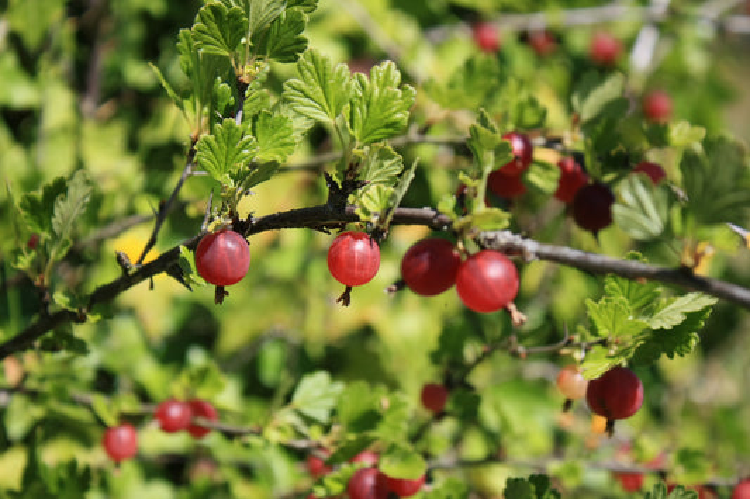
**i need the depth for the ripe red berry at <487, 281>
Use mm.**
Roughly 204 millimeters from the viewpoint.

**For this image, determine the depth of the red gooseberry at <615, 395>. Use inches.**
8.6 inches.

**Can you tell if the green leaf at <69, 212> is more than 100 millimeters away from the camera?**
yep

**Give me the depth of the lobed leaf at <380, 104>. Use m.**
I'd say 0.204 meters.

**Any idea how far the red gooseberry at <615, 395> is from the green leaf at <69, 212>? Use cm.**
Approximately 13.2 centimeters.

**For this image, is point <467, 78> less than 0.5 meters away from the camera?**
yep

